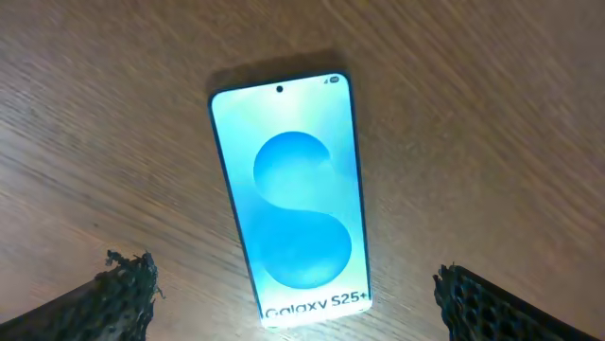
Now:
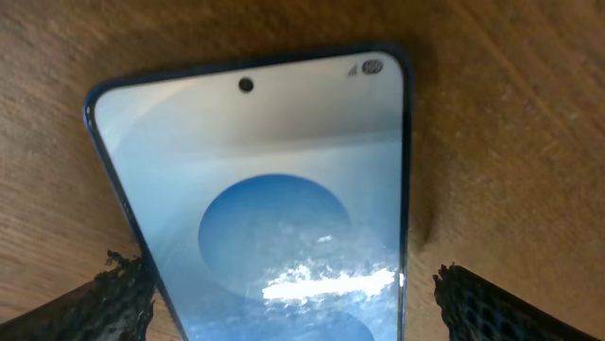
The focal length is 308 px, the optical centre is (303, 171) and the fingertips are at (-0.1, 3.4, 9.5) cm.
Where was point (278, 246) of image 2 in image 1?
[294, 177]
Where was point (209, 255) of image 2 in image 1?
[258, 179]
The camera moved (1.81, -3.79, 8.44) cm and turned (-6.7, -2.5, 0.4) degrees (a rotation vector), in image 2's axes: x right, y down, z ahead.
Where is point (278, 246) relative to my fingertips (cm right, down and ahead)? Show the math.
Match in image 1: (294, 177)
Lens distortion: small
Corrected for the turn = (294, 177) rotated by (6.7, 2.5, -0.4) degrees = (307, 141)
Shift in y = 141 − 246 = -105 px
Pixels from centre = 141 − 171 = -30 px
Depth = (focal length × move down − pixels from centre × move ahead) / shift = (308 × (-3.79) − (-30) × 8.44) / (-105) = (-1167.32 − (-253.2)) / (-105) = -914.12 / (-105) = 8.7 cm
Right of the camera = (x − centre x) × depth / focal length = (278 − 303) × 8.7 / 308 = -0.7 cm
Down from the camera = (y − centre y) × depth / focal length = (246 − 171) × 8.7 / 308 = 2.1 cm
Offset = (right, down, depth) − fingertips = (-0.7, 2.1, 8.7) − (-0.1, 3.4, 9.5) = (-0.6, -1.3, -0.8) cm
Between the fingers? maybe
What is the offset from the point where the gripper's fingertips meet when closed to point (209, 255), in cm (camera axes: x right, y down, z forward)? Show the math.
Match in image 1: (258, 179)
Lens distortion: small
Corrected for the turn = (258, 179) rotated by (6.7, 2.5, -0.4) degrees = (271, 143)
Shift in y = 143 − 255 = -112 px
Pixels from centre = 143 − 171 = -28 px
Depth = (focal length × move down − pixels from centre × move ahead) / shift = (308 × (-3.79) − (-28) × 8.44) / (-112) = (-1167.32 − (-236.32)) / (-112) = -931 / (-112) = 8.3 cm
Right of the camera = (x − centre x) × depth / focal length = (209 − 303) × 8.3 / 308 = -2.5 cm
Down from the camera = (y − centre y) × depth / focal length = (255 − 171) × 8.3 / 308 = 2.3 cm
Offset = (right, down, depth) − fingertips = (-2.5, 2.3, 8.3) − (-0.1, 3.4, 9.5) = (-2.4, -1.1, -1.2) cm
Between the fingers? maybe
